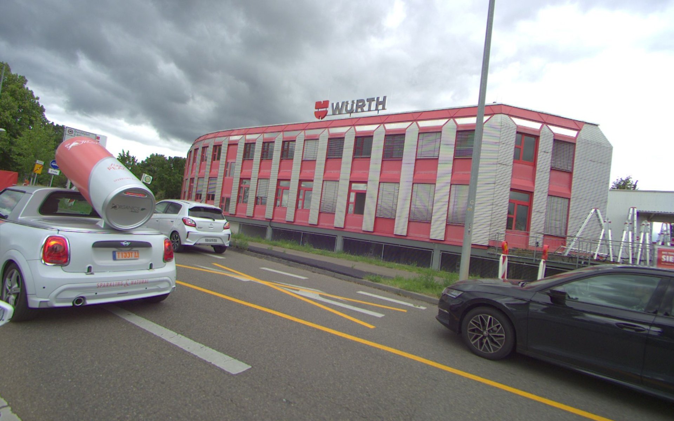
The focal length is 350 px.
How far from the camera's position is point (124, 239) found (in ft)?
13.5

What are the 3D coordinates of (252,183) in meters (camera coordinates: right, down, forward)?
(-6.72, -2.74, 27.17)

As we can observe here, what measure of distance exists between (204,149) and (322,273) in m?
26.7

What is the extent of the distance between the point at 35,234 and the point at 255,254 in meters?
7.85

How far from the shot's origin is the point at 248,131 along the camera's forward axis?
28.6 meters

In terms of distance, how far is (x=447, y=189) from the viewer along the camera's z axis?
1832 cm

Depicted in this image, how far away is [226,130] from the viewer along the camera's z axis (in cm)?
3047

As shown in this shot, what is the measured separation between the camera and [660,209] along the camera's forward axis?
2877 centimetres

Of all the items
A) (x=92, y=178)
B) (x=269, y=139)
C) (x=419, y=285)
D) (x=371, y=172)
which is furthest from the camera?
(x=269, y=139)

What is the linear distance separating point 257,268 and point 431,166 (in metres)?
13.0

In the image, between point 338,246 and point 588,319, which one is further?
point 338,246

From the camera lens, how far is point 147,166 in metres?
74.7

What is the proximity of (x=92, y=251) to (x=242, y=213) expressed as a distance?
961 inches

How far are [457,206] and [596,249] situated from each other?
7.50m

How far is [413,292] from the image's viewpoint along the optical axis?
8023 millimetres

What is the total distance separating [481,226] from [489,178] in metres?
2.36

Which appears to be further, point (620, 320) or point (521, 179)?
point (521, 179)

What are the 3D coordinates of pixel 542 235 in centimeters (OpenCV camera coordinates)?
(1022, 77, 1739)

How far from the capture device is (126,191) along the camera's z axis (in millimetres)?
3939

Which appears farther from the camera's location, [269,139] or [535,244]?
[269,139]

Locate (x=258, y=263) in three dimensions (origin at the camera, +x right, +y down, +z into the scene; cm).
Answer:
(-233, 123, 1008)

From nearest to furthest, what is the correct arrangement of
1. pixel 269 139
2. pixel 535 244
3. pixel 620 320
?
pixel 620 320
pixel 535 244
pixel 269 139

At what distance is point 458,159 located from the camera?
59.9 ft
